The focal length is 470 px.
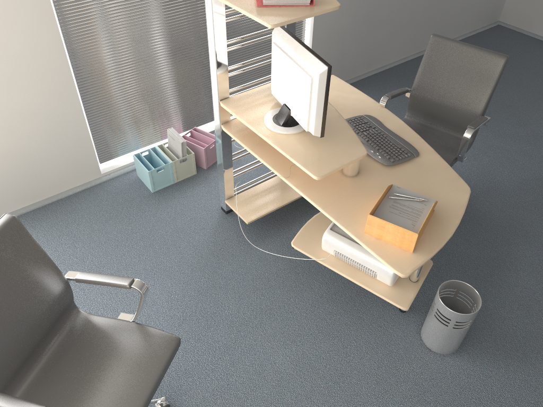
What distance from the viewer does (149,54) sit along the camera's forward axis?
10.6 feet

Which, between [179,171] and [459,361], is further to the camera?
[179,171]

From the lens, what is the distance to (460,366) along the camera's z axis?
2.44m

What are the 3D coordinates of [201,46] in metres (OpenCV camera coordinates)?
(-0.52, -1.15, 3.46)

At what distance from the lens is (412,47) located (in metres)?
4.99

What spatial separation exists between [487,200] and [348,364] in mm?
1724

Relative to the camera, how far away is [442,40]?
2.93 metres

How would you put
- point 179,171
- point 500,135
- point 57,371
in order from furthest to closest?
point 500,135 > point 179,171 > point 57,371

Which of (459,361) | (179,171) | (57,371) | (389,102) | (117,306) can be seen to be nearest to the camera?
(57,371)

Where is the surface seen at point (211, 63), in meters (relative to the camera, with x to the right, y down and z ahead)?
(-0.32, -0.75, 2.52)

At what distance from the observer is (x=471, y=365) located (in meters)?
2.45

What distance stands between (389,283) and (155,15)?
2.26 meters

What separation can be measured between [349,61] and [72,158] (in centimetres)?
266

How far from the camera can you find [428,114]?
10.3 ft

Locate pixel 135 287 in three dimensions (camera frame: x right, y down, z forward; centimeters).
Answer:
(-53, 33, 182)

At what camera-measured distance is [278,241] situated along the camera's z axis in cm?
306

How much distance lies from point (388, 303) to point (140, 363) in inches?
58.4

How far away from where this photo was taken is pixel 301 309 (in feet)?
8.79

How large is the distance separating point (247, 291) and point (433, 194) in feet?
3.88

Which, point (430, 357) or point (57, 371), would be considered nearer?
point (57, 371)

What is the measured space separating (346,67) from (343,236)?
2.49m

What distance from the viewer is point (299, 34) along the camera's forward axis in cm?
398

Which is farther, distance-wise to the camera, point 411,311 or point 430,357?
point 411,311
